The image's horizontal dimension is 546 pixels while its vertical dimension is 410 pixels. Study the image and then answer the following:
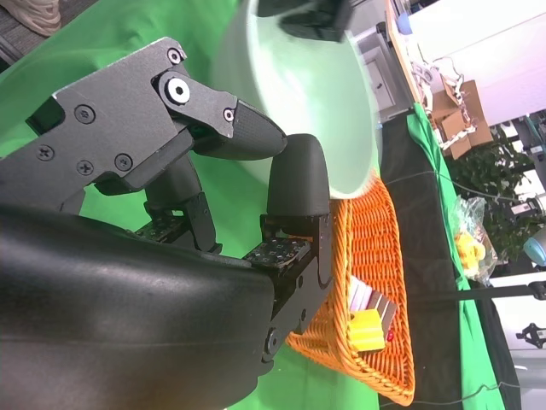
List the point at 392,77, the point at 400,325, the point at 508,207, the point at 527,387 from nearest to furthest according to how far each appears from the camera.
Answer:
the point at 400,325, the point at 508,207, the point at 527,387, the point at 392,77

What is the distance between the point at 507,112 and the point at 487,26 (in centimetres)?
67.7

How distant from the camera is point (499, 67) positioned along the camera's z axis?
2.164m

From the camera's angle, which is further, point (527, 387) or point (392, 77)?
point (392, 77)

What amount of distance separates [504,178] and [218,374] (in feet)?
15.781

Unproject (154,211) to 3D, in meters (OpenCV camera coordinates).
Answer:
(-0.064, 0.004, 0.174)

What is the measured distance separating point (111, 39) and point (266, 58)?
13.8 cm

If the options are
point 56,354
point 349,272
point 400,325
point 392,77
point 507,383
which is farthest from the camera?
point 392,77

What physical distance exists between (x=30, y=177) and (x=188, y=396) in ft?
0.213

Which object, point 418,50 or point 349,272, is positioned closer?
point 349,272

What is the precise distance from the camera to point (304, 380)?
0.335 meters

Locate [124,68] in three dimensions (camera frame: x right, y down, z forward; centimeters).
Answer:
(-4.3, -3.8, 9.3)

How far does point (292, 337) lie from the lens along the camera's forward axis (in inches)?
12.29

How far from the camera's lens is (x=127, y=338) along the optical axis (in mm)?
66

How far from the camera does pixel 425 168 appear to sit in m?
1.084

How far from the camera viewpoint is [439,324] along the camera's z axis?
794 millimetres

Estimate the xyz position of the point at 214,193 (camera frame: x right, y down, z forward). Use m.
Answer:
(-0.057, -0.010, 0.303)

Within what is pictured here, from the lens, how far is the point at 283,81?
13.44 inches

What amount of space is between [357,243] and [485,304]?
0.803 meters

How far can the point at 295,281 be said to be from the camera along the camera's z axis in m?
0.125

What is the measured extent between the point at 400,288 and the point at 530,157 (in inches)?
186.77

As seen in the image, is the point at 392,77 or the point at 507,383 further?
the point at 392,77

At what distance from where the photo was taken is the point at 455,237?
0.970 meters
